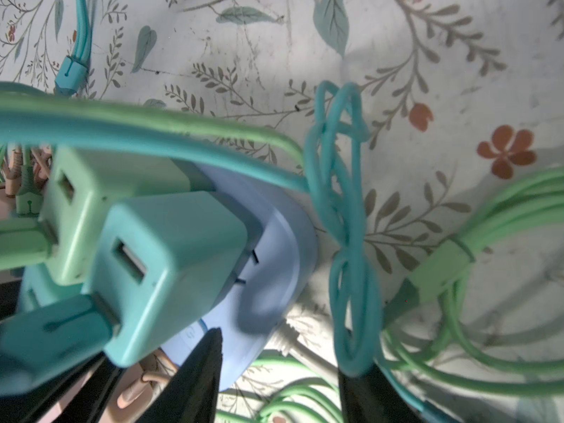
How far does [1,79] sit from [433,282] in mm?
429

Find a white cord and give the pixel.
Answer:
(294, 344)

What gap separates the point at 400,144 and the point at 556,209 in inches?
2.01

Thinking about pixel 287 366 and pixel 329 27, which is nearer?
pixel 329 27

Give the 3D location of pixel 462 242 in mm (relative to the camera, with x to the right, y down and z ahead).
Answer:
(61, 10, 82)

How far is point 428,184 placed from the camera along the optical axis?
0.097m

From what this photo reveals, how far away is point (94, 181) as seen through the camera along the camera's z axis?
0.062m

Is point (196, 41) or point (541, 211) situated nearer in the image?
point (541, 211)

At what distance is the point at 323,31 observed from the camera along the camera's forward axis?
110mm

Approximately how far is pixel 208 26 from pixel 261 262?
13.2 centimetres

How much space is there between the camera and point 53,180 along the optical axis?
0.069 meters

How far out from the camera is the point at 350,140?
4.26 inches

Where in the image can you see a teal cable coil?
(349, 235)

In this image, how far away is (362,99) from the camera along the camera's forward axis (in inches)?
4.14

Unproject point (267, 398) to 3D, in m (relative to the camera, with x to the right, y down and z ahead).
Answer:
(-0.008, 0.099, 0.137)

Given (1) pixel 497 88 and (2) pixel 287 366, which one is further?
(2) pixel 287 366

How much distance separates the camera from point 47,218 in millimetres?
72

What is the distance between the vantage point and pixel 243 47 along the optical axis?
12.8 cm

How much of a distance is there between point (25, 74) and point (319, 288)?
338mm
